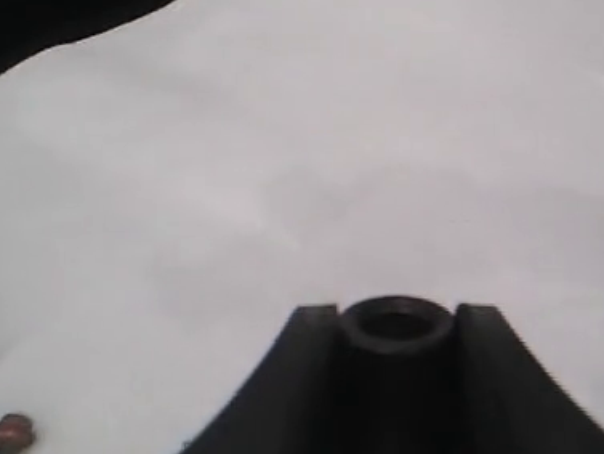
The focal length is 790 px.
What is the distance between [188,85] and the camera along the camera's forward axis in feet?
2.147

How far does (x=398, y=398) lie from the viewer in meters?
0.105

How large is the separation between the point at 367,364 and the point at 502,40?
26.91 inches

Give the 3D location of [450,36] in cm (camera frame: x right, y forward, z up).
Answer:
(14.6, 75.5, 18.7)

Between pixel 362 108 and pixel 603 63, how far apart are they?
0.772ft

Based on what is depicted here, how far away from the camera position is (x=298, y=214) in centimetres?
54.0

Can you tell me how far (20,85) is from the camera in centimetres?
62.8

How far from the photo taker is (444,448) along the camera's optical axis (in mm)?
111

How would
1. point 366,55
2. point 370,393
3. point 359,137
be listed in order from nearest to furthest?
point 370,393
point 359,137
point 366,55

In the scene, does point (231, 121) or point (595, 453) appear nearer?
point (595, 453)

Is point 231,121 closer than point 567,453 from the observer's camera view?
No

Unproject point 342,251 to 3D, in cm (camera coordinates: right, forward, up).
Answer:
(2.6, 51.5, -1.6)

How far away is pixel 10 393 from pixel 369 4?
0.522m

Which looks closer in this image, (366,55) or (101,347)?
(101,347)

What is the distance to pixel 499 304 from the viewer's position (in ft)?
1.590

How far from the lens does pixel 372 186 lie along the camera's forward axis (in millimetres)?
567

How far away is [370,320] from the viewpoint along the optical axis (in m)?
0.111

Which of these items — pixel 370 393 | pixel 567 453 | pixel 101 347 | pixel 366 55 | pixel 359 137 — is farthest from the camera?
pixel 366 55

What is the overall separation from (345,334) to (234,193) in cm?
45.1

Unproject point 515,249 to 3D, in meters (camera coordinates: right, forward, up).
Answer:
(0.143, 0.525, -0.016)

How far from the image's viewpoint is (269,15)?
765 mm

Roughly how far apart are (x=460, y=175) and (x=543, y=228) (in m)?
0.076

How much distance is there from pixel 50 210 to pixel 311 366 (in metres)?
0.462
